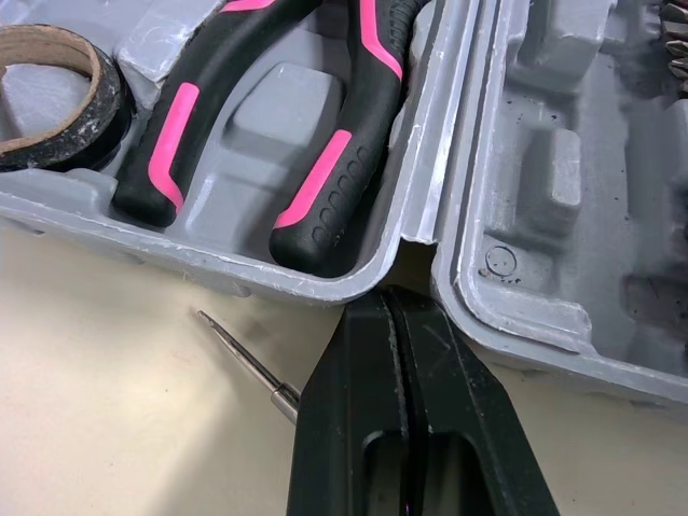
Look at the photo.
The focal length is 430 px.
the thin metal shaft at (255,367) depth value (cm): 8.8
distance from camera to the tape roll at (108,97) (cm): 9.2
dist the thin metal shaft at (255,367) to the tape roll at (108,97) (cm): 6.7
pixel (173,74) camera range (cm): 9.3
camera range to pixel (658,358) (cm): 9.0
